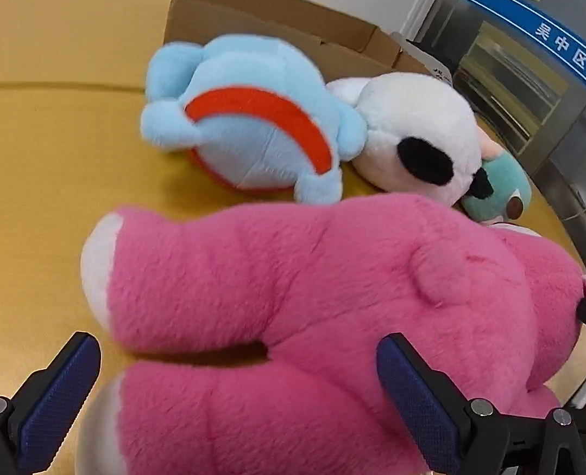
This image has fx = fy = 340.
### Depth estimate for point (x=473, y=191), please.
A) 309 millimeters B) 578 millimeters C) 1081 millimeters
A) 309 millimeters

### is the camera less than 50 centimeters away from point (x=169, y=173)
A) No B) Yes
B) Yes

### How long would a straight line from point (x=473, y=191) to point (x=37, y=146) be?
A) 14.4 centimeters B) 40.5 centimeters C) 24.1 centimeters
B) 40.5 centimeters

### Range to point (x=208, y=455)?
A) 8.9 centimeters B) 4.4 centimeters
A) 8.9 centimeters

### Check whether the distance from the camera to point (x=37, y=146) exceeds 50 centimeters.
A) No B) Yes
A) No

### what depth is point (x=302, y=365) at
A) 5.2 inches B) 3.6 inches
A) 5.2 inches

